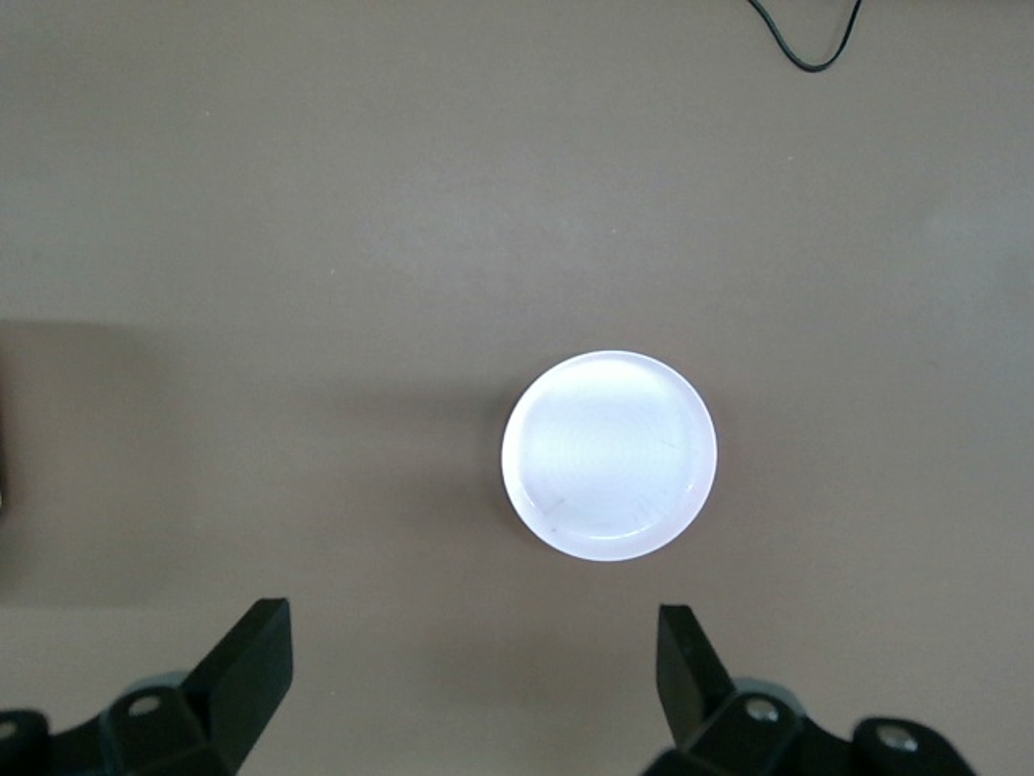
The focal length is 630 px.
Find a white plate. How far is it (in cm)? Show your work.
Location: (608, 440)
Edge pixels: (501, 455), (716, 455)
Apparent span = 716 - 501 = 215 px
Physical span ≈ 18.6 cm
Distance from the camera = focal length × physical span / apparent span = 630 × 18.6 / 215 = 54.5 cm
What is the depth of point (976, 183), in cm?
52.7
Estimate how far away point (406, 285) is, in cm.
53.2
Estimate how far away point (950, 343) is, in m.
0.545
